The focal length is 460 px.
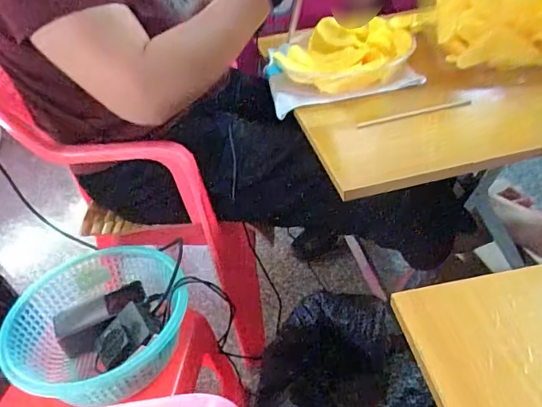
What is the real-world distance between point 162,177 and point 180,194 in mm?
40

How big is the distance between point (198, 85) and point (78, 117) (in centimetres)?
20.4

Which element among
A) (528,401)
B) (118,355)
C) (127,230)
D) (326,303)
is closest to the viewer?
(528,401)

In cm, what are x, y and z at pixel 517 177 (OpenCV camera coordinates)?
(68.5, -7.1, 127.2)

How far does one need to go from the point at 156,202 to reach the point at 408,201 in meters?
0.432

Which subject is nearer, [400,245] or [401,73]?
[401,73]

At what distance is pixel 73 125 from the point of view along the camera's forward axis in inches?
28.91

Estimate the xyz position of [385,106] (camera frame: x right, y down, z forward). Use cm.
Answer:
(16.4, -13.8, 65.8)

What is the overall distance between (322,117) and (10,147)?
1630 millimetres

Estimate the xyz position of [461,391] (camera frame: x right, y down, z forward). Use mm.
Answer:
(133, 131, 319)

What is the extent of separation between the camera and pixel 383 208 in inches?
31.27

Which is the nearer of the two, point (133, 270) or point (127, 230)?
point (133, 270)

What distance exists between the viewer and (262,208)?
2.543 feet

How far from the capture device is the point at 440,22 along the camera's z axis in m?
0.700

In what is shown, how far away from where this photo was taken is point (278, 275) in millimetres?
1145

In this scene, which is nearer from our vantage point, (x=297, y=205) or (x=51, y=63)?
(x=51, y=63)

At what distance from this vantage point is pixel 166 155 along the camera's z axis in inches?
26.40

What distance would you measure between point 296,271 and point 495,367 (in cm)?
82.4

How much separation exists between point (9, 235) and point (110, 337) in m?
1.103

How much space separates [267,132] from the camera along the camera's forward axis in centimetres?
71.4

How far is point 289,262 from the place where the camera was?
1173 millimetres

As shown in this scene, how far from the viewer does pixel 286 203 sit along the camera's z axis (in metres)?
0.766

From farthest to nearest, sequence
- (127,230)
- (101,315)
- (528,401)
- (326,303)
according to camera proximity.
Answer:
(127,230) → (326,303) → (101,315) → (528,401)
